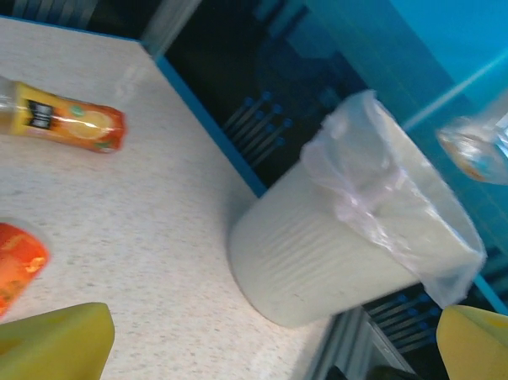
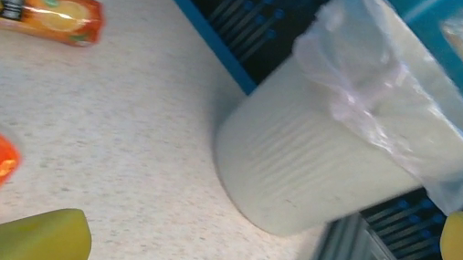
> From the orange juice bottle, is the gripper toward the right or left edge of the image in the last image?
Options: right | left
right
